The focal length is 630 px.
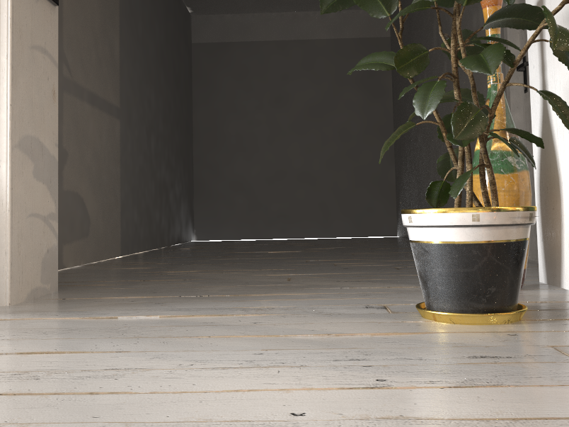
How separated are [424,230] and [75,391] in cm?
95

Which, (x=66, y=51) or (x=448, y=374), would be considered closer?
(x=448, y=374)

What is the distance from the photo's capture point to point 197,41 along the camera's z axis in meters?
8.22

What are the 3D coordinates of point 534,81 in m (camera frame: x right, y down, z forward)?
(1.00, -0.52, 2.47)

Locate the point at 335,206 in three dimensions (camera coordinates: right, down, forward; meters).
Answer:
(0.66, -0.09, 8.15)

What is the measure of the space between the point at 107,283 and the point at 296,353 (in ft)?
5.75

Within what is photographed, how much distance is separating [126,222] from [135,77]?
1.30 m

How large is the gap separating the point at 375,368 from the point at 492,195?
0.72m

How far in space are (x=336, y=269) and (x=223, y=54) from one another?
18.2 ft

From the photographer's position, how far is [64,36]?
12.5 ft

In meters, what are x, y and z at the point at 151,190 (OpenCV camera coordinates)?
(-1.26, -0.22, 5.97)

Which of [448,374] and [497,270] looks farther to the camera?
[497,270]

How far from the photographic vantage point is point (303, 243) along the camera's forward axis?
6.57m

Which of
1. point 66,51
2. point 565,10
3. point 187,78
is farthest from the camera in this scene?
point 187,78

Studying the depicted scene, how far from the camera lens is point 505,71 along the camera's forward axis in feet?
12.1

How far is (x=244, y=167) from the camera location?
819cm

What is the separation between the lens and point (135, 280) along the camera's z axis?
2.99 metres

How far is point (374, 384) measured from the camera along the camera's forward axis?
1.06m

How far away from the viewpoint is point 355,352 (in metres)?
1.31

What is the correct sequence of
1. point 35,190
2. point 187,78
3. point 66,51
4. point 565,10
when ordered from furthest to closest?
1. point 187,78
2. point 66,51
3. point 35,190
4. point 565,10

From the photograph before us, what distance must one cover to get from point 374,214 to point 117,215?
4.09 meters

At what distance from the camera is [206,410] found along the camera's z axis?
3.10 feet
